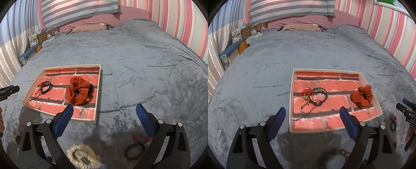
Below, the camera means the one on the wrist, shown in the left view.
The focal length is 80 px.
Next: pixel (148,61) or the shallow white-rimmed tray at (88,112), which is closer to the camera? shallow white-rimmed tray at (88,112)
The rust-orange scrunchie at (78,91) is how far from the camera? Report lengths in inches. 9.7
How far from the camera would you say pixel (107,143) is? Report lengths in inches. 6.4
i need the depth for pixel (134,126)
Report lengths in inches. 7.4
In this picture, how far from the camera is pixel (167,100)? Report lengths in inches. 8.7
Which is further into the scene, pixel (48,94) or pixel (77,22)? pixel (77,22)
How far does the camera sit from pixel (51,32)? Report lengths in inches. 54.4
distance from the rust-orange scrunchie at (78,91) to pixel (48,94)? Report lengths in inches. 6.1
